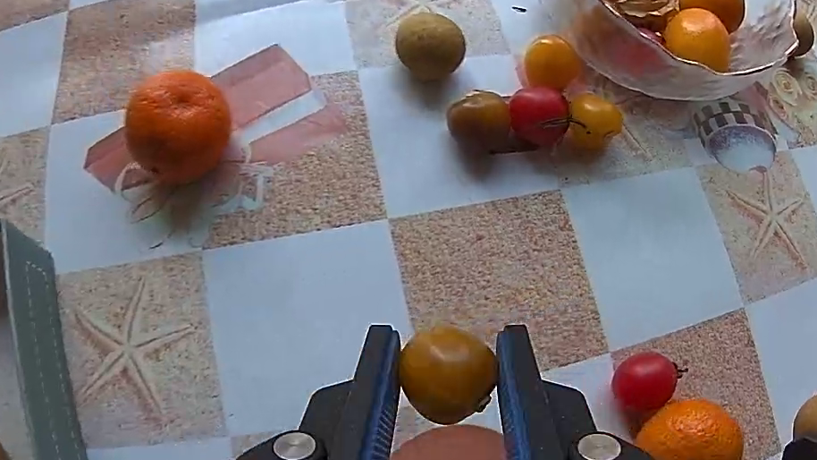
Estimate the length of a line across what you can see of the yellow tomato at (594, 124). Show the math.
Actual size ≈ 2.2 cm
Edges: (592, 152), (598, 95)
Size in pixels = √((598 − 592)² + (152 − 95)²) = 57 px
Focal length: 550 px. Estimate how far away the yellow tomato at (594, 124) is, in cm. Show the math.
Distance from the camera = focal length × actual size ÷ size in pixels = 550 × 2.2 ÷ 57 = 21.2 cm
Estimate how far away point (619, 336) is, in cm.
18.8
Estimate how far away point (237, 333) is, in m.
0.168
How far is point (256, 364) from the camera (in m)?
0.165
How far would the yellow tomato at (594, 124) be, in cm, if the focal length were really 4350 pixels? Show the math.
Distance from the camera = focal length × actual size ÷ size in pixels = 4350 × 2.2 ÷ 57 = 167.9 cm
